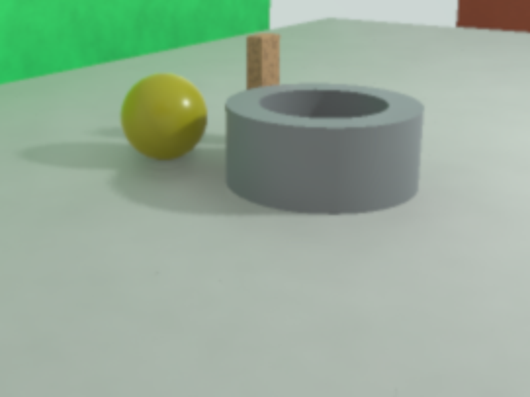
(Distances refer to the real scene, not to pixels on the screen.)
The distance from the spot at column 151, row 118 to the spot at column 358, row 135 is 13.7 centimetres.
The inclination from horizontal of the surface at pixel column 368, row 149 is 90°.
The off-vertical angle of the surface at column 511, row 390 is 90°.
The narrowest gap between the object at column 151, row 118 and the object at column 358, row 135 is 2.2 centimetres.
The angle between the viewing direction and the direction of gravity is 70°.
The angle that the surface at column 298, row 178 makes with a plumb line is 0°.
